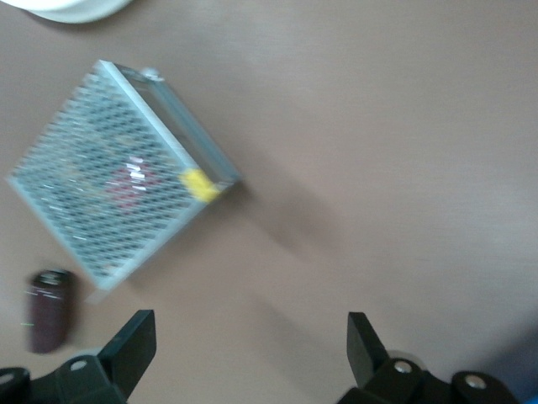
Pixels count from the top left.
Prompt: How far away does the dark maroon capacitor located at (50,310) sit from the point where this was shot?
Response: 25.2 cm

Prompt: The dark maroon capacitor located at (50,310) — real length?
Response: 6.5 cm

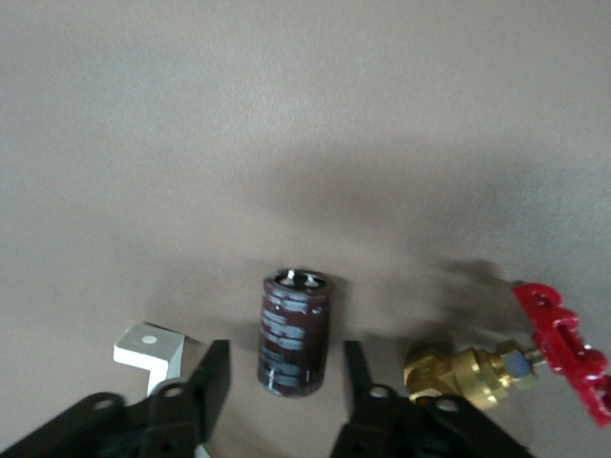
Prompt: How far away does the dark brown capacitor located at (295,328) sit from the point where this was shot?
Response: 14.5 cm

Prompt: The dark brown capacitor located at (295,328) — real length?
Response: 5.3 cm

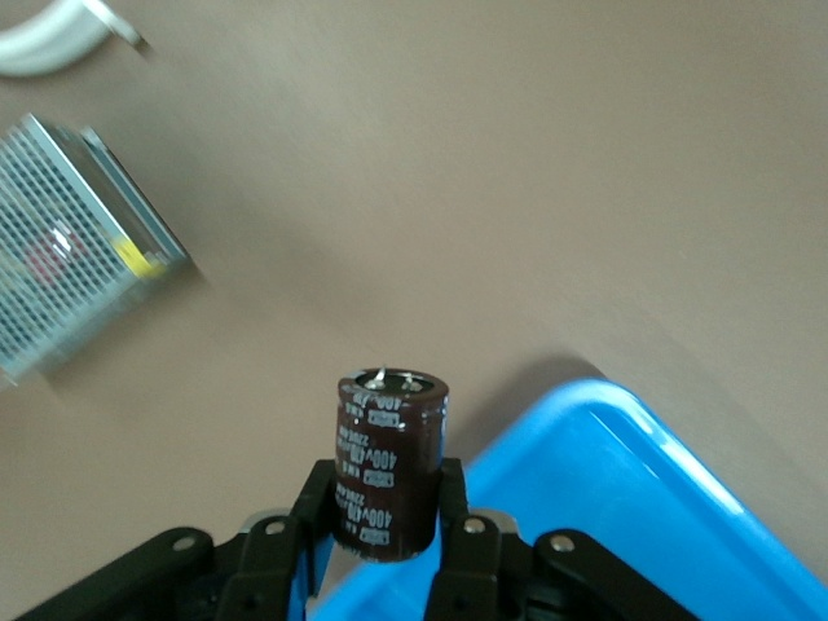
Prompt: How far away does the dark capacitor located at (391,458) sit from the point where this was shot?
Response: 12.8 cm

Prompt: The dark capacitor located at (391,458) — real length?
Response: 5.2 cm

